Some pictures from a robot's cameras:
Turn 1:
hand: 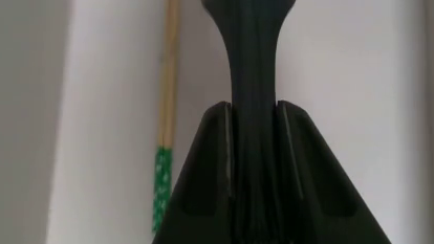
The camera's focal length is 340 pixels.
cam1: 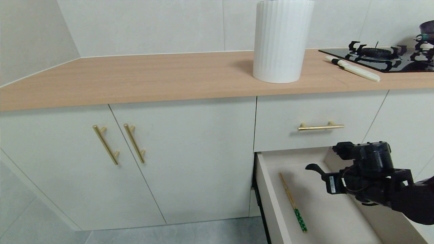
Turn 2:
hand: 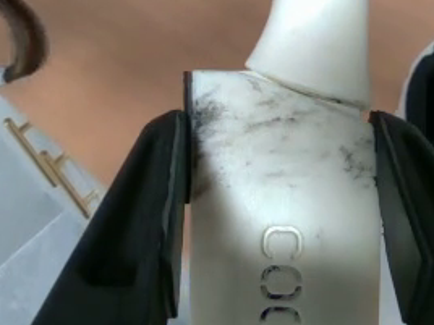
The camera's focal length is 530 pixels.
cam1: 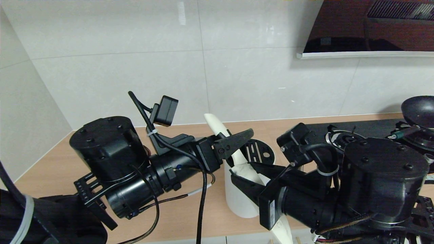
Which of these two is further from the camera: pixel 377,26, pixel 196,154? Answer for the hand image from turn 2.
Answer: Pixel 377,26
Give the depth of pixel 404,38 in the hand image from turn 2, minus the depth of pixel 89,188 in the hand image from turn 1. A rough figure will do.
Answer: 26 centimeters
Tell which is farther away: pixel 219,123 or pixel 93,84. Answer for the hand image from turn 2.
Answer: Pixel 93,84
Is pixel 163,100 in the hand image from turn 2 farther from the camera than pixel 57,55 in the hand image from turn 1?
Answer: Yep
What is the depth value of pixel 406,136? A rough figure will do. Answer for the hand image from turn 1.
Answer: 29 centimeters
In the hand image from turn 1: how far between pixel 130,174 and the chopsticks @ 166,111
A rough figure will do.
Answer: 6 centimeters
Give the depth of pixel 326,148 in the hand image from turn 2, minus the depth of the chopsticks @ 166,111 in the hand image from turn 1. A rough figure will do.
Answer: -18 centimeters
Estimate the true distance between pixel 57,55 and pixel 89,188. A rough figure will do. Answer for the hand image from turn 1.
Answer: 12 centimeters
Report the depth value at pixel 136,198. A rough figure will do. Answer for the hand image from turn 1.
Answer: 30 centimeters
